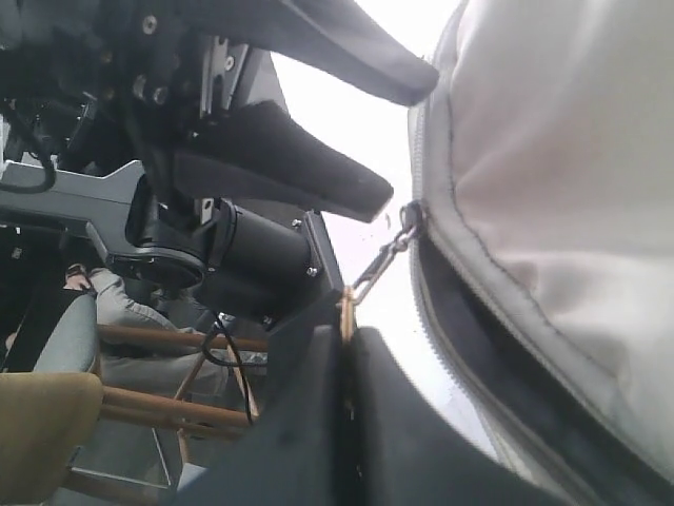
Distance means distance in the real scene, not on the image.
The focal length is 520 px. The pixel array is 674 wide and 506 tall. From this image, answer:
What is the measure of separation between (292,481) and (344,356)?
0.139 feet

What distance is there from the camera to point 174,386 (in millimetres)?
1584

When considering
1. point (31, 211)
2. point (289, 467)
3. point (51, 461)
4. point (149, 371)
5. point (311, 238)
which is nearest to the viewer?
point (289, 467)

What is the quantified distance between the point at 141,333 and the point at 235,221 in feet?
3.814

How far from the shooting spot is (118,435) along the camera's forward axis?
8.225ft

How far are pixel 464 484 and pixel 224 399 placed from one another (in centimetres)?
178.4

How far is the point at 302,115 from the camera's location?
0.645 metres

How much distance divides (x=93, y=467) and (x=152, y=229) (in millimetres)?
2317

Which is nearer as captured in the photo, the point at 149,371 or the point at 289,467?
the point at 289,467

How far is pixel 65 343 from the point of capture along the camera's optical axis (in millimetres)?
1209

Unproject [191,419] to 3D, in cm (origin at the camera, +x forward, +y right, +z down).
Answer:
(119.8, -33.1, 43.0)

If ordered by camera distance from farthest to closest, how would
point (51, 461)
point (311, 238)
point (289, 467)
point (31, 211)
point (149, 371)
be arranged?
point (149, 371) → point (51, 461) → point (311, 238) → point (31, 211) → point (289, 467)

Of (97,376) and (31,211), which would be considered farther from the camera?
(97,376)

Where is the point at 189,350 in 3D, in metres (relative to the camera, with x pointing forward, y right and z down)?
(1.618, -0.455, 0.370)

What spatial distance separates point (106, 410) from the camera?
3.783 ft

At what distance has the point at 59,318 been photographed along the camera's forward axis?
1385 mm

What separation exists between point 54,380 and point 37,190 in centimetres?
78.1

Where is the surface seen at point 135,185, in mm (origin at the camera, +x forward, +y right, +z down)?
(422, -162, -37)

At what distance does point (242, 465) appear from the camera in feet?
0.224

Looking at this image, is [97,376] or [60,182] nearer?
[60,182]

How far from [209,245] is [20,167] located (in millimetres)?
145

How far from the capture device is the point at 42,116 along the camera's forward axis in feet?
4.391

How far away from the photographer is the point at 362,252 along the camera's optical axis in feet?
1.476
